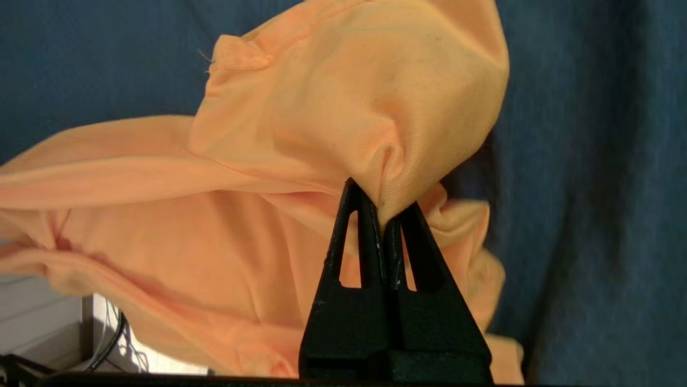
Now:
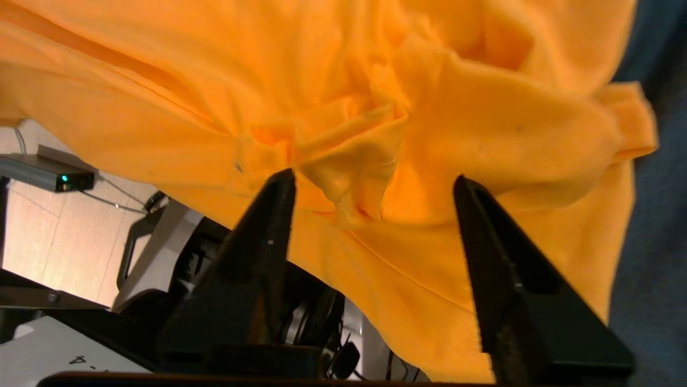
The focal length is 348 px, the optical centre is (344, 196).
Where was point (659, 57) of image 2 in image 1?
[532, 297]
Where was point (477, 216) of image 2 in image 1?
on the gripper
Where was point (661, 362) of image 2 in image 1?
out of view
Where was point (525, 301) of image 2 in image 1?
on the gripper
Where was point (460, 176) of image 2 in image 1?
on the gripper
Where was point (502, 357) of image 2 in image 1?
on the gripper
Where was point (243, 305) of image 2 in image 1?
on the gripper
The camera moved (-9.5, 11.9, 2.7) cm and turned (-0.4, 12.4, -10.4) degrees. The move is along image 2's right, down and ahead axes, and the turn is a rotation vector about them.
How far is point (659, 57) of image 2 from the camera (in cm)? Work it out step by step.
Match in image 1: (532, 297)
Lens distortion: small
Corrected for the turn = (532, 297) rotated by (0.4, -12.4, 10.4) degrees = (425, 310)
Parallax in y = 310 − 57 = 253 px
Pixels from centre = 310 − 196 = 114 px
Depth = (focal length × move down − pixels from centre × move ahead) ÷ parallax = (348 × 11.9 − 114 × 2.7) ÷ 253 = (4141.2 − 307.8) ÷ 253 = 3833.4 ÷ 253 = 15.2 cm
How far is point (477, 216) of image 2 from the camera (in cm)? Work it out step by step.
Match in image 1: it moves with the camera, so can't triangulate
Depth ≈ 10.0 cm
